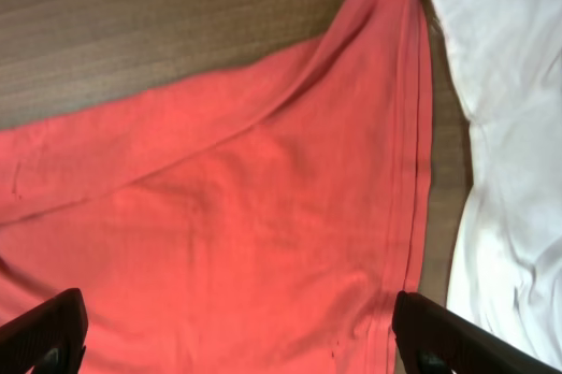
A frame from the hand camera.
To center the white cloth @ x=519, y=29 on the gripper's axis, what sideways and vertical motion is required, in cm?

15.8 cm to the right; 6.7 cm up.

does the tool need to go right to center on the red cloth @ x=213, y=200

No.

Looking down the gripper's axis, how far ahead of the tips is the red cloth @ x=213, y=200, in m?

Around 0.176 m.

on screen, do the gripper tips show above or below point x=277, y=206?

Below.

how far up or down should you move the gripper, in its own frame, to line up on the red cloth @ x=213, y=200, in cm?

6.0 cm down.

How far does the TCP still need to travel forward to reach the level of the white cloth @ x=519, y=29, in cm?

Around 14.9 cm.

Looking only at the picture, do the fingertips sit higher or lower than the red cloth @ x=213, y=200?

Lower.

